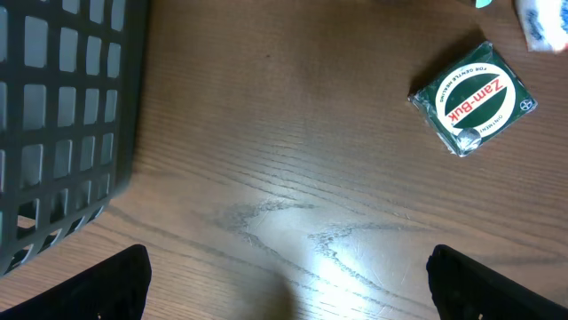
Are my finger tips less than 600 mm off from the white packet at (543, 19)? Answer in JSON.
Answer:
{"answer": true}
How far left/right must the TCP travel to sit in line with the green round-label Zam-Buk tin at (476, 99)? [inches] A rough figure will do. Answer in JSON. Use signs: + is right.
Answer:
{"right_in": 6}
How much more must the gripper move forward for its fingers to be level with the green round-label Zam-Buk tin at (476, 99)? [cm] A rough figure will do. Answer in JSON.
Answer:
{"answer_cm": 14}
